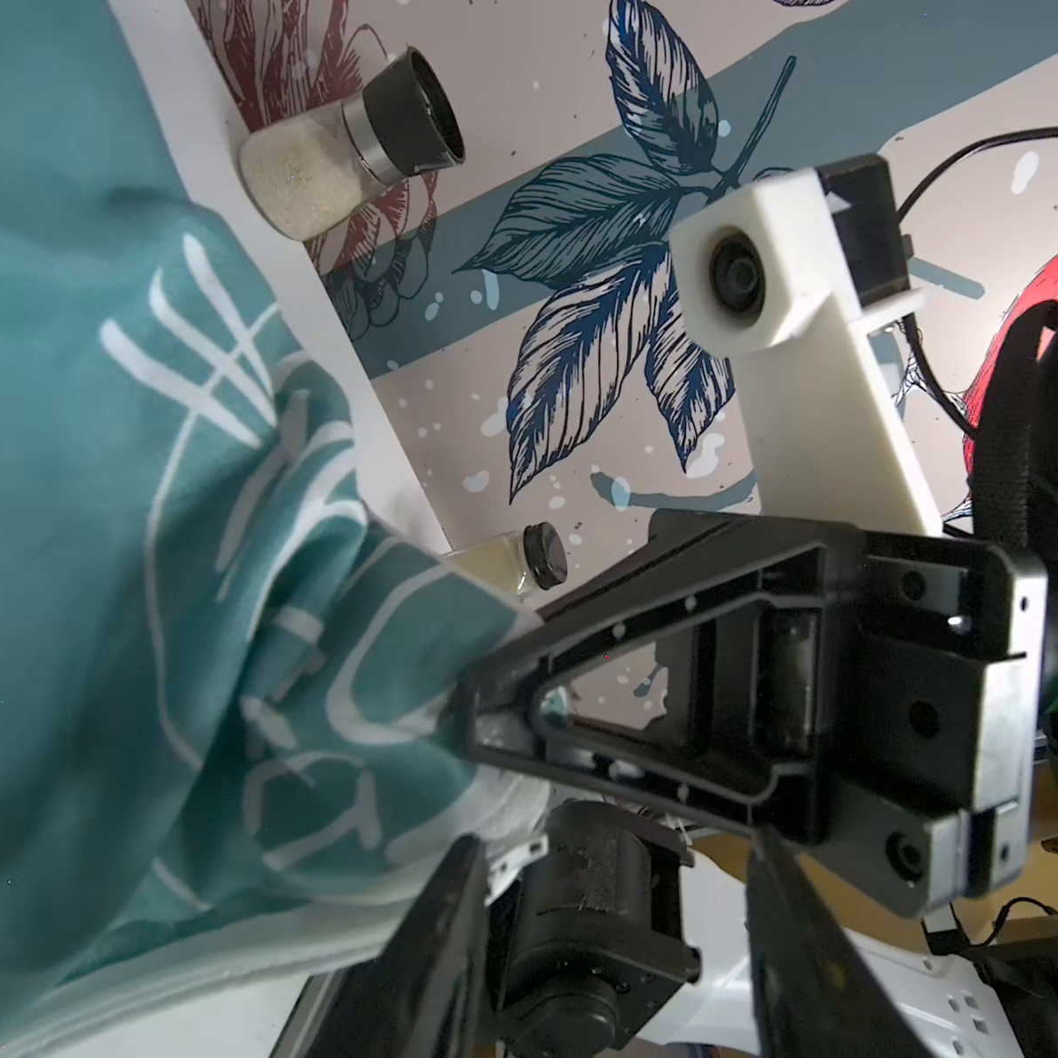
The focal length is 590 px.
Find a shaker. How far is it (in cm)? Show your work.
Pixel: (319, 174)
Endpoints: (255, 203), (447, 98)
Size in pixels = sqrt((447 - 255)**2 + (203 - 98)**2) = 219 px
Physical size ~ 13.8 cm
Distance from the camera = focal length * physical size / size in pixels = 590 * 13.8 / 219 = 37.2 cm
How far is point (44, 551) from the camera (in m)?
0.095
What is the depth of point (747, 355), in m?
0.147
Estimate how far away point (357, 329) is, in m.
0.517
